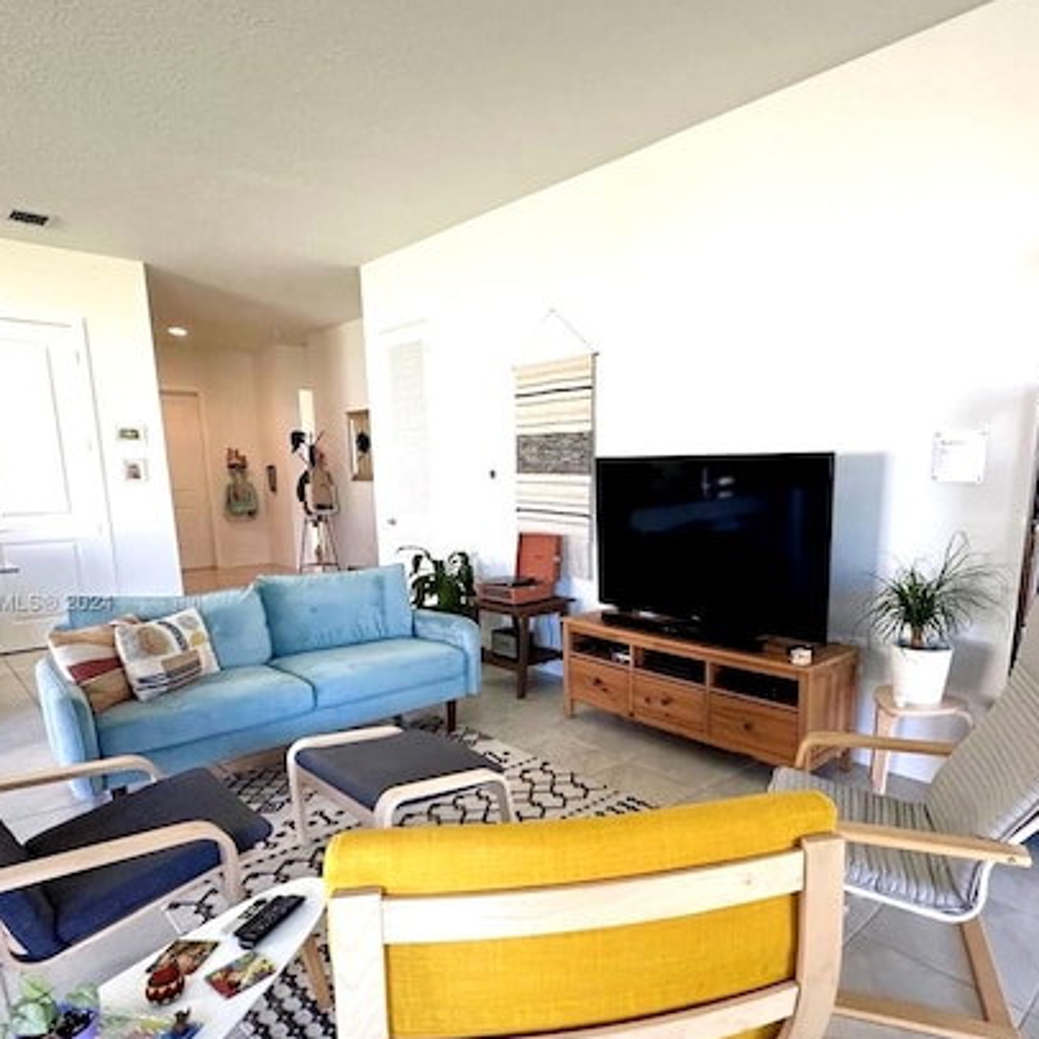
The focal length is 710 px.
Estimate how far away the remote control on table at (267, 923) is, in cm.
146.1
